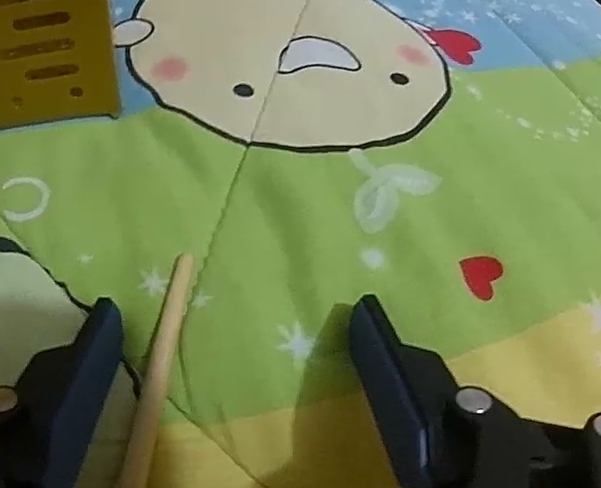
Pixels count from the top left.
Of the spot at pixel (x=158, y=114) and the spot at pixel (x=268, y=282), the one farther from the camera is the spot at pixel (x=158, y=114).
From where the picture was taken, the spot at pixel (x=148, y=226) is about 6 in away.
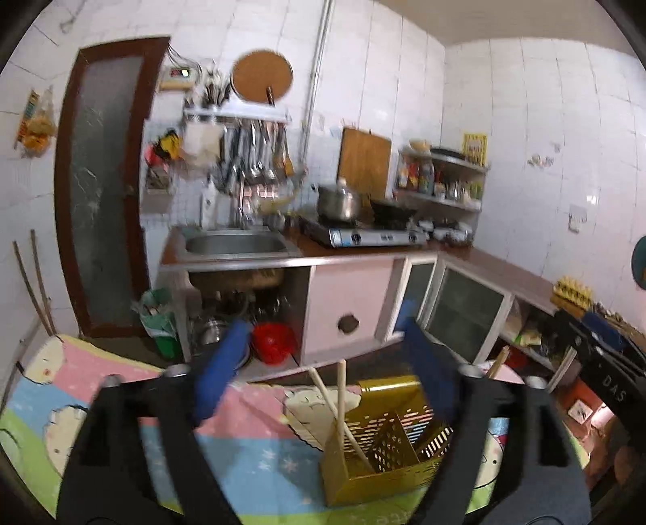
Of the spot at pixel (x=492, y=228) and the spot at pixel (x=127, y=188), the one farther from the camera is the spot at pixel (x=492, y=228).
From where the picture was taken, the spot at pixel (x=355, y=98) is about 57 in away.
